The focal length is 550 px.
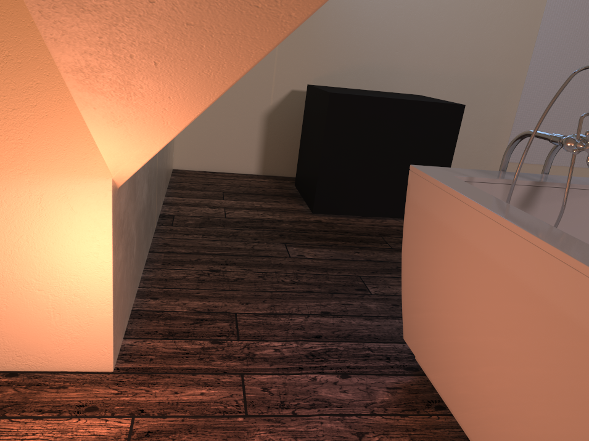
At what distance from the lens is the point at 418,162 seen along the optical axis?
11.6 ft

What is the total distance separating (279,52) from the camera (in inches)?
169

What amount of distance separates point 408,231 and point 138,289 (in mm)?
1118

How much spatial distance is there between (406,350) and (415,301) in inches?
12.7

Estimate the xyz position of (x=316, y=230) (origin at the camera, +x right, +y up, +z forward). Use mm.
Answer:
(127, -57, 3224)

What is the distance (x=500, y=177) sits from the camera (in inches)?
67.5

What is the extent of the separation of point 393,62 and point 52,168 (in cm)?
354

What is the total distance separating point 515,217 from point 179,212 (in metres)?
2.37

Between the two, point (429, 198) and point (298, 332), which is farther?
point (298, 332)

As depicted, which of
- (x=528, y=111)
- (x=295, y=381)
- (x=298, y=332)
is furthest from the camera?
(x=528, y=111)

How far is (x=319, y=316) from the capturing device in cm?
213

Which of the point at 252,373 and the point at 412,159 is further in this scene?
the point at 412,159

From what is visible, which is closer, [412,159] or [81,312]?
[81,312]

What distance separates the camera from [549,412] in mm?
1034

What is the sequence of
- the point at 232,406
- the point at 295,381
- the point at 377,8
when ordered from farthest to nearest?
1. the point at 377,8
2. the point at 295,381
3. the point at 232,406

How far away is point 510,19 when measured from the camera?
4.46 m

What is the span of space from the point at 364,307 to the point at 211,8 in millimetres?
1733

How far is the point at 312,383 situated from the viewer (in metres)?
1.69

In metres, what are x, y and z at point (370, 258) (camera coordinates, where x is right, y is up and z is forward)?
(0.39, -0.20, 2.84)

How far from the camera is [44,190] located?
1403mm

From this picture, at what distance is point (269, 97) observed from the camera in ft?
14.4

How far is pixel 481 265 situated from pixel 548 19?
157 inches

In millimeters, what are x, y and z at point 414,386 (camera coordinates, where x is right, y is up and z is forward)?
(382, -531, 1733)
